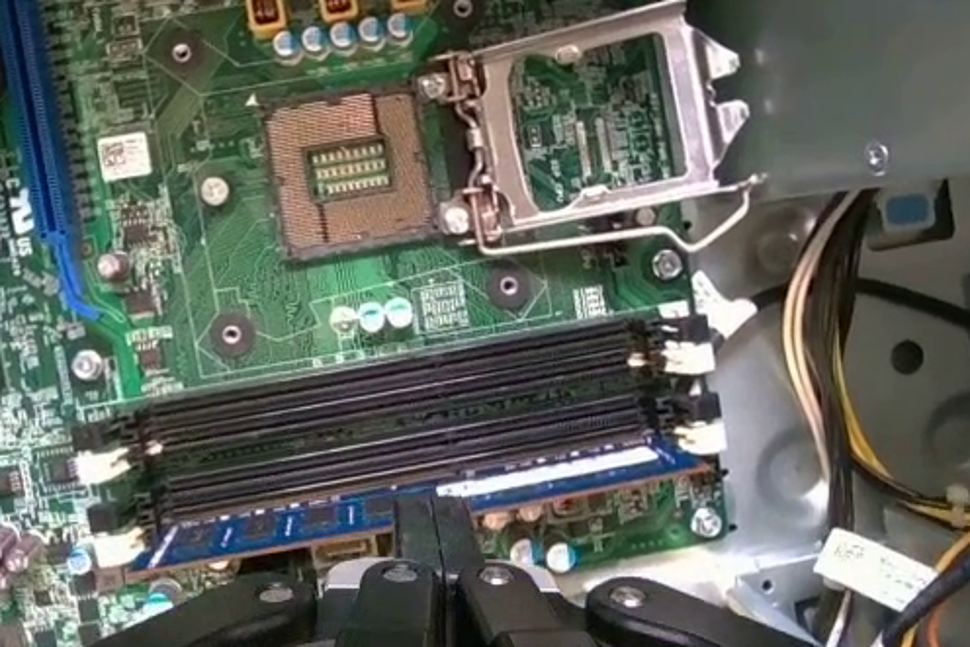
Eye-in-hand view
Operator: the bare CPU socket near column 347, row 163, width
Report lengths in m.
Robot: 0.039 m
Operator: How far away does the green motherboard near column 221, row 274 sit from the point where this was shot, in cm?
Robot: 20.6 cm
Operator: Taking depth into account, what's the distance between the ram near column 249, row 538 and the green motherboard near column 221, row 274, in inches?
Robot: 2.7 in
